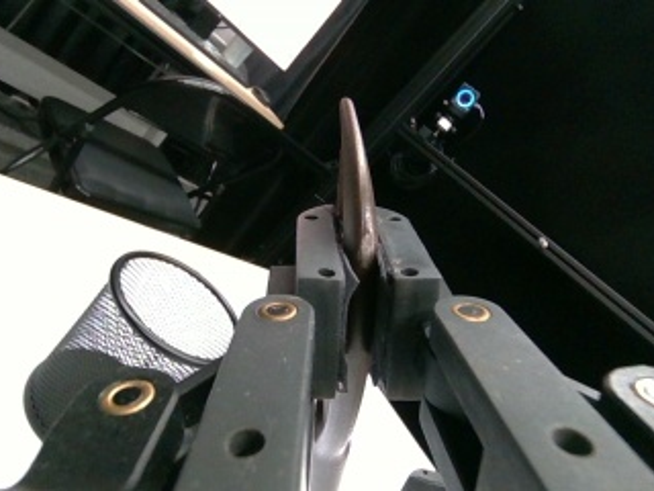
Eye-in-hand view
**How far away from the viewer does pixel x=50, y=21 sit? Give it in m. Answer in JSON.**
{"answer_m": 1.46}

**From this vantage point, how far off is pixel x=395, y=146? Give it in m. Answer in JSON.**
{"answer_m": 1.46}

**Determine whether pixel x=152, y=95 is positioned farther from the camera than pixel x=397, y=201. Answer in JSON.**
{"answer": false}

**how far away is pixel x=13, y=230 from the camera in this shot
Give it in m. Answer in JSON.**
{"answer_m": 0.35}

